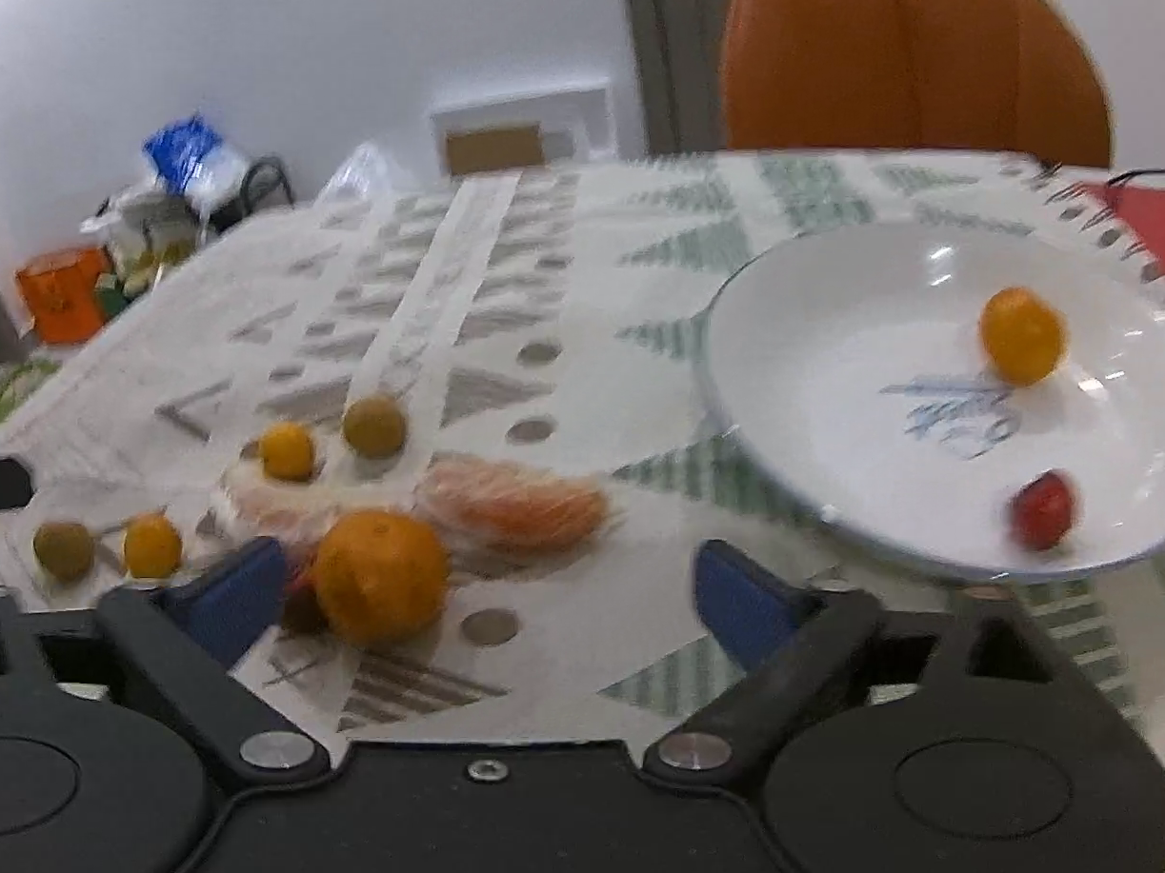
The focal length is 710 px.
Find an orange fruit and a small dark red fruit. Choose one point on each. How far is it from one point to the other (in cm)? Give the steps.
Orange fruit: at (380, 565), depth ≈ 19.5 cm
Small dark red fruit: at (1041, 513), depth ≈ 15.7 cm
Gap in the image plane ≈ 19.1 cm
Depth gap = 19.5 − 15.7 = 3.8 cm
Distance = √(gap in the image plane² + depth gap²) = √(19.1² + 3.8²) = 19.5 cm
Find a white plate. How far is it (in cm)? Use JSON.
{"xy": [846, 363], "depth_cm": 26.0}
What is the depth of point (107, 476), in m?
0.309
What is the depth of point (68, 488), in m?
0.307
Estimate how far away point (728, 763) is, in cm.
5.4
